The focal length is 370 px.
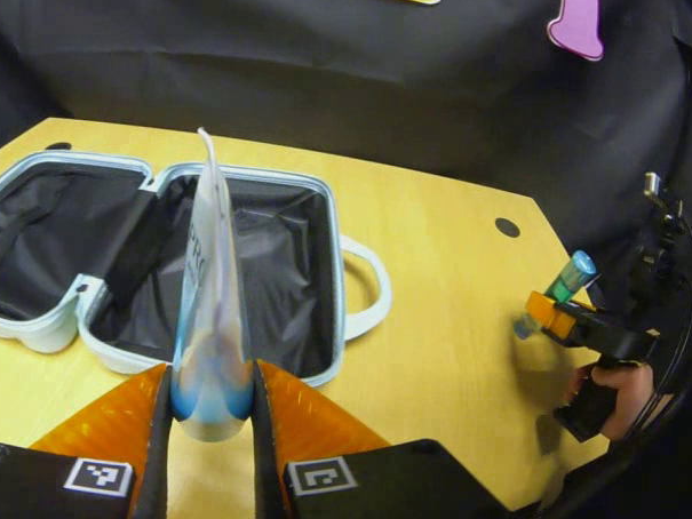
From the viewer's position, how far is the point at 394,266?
19.00 inches

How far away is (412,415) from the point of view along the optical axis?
324mm

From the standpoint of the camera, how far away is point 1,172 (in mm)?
374

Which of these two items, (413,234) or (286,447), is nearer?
(286,447)

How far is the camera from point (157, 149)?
0.540m

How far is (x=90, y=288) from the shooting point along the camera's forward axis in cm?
23.9

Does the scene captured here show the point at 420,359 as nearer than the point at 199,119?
Yes

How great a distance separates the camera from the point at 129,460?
0.221ft

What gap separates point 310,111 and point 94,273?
19.12 inches

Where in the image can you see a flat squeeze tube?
[206,289]

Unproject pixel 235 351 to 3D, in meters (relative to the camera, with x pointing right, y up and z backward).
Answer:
(-0.032, -0.032, -0.103)

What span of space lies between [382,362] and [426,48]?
529 millimetres

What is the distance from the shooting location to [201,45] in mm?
473

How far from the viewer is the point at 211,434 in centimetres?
11.5

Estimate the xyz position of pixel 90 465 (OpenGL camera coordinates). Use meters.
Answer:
(-0.050, -0.057, -0.055)

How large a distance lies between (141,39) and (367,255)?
0.560m

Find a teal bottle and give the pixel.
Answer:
(570,277)

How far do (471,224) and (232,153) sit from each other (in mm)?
443

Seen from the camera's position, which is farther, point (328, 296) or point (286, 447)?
point (328, 296)

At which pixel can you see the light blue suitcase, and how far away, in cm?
[25,326], 19.5 cm
